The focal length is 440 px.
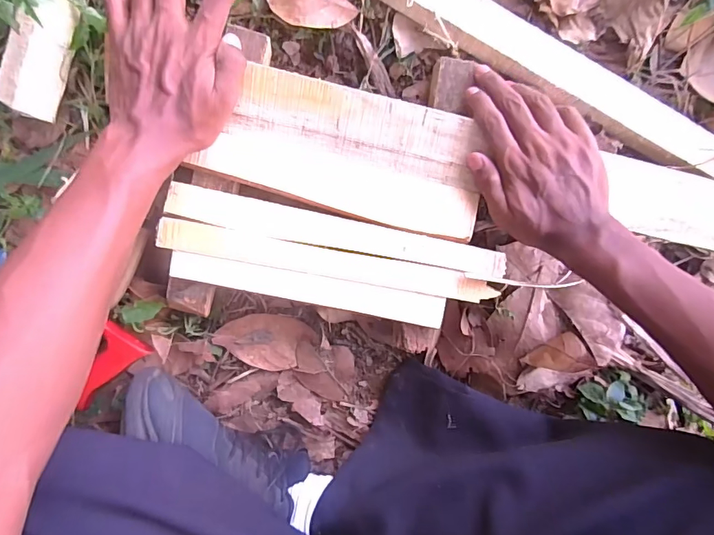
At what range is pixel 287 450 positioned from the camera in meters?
0.48

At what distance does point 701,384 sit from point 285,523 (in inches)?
14.19

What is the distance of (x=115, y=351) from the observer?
1.393ft

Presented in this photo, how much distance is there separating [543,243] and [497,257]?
0.04 meters

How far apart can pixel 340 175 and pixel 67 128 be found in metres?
0.25

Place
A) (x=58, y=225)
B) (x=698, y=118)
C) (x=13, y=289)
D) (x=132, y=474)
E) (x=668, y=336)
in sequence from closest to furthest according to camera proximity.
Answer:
(x=13, y=289), (x=58, y=225), (x=668, y=336), (x=132, y=474), (x=698, y=118)

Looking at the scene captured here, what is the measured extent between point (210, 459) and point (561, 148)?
1.362ft

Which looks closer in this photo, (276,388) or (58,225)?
(58,225)

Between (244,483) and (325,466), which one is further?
(325,466)

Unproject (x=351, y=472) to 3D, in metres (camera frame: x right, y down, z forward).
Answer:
(-0.006, 0.204, 0.439)

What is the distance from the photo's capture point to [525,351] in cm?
43.6

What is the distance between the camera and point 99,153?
1.026 ft

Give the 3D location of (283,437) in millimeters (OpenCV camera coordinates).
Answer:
(-80, 185, 482)

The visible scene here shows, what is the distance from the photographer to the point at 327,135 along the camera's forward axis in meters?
0.38

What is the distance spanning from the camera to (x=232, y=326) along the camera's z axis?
450 mm

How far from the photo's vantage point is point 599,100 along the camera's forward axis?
404mm

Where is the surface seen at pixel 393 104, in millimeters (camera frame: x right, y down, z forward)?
(30, -136, 369)

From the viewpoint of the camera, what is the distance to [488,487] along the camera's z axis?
351 mm

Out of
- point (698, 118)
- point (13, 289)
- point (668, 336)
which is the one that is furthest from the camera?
point (698, 118)

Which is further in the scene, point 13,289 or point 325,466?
point 325,466

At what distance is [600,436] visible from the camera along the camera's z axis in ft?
1.19

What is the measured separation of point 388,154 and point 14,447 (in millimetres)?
319

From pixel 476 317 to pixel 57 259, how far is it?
0.35m
